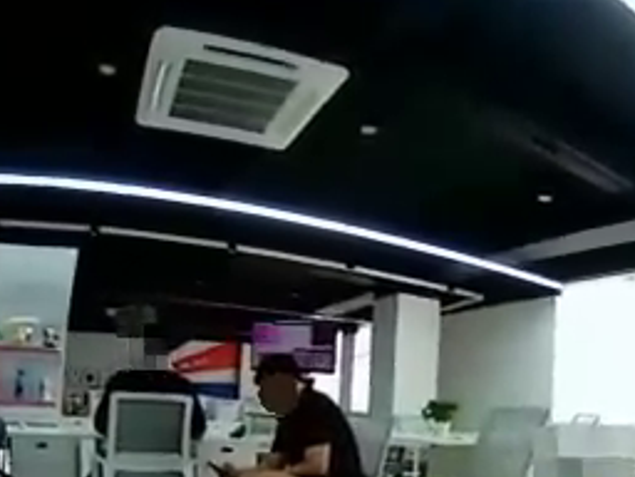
Along the viewing direction, how far away is the spot at pixel (462,247)? Answer in a sentence.
The depth of the spot at pixel (462,247) is 5.02m.
which one closer to camera, the spot at pixel (502,291) or the spot at pixel (328,155)? Answer in a sentence.
Checking the spot at pixel (502,291) against the spot at pixel (328,155), the one with less depth is the spot at pixel (328,155).
How far does the spot at pixel (311,234) lie from the point of view of this shot? Answer in a sentence.
In camera coordinates, the spot at pixel (311,234) has a depth of 5.10m.
Which one is closer up, the spot at pixel (130,458) or the spot at pixel (569,125)? Answer in a sentence.
Of the spot at pixel (130,458) and the spot at pixel (569,125), the camera is closer to the spot at pixel (130,458).
The spot at pixel (301,304) is how far from the camera? Answer in a sentence.
The distance between the lens and the spot at pixel (301,304) is 5.65m.
I'd like to know the distance between the spot at pixel (301,304) and the spot at pixel (130,458). Reply in plain English.
Straight-line distance, the spot at pixel (301,304) to the spot at pixel (130,458): 3.42m.
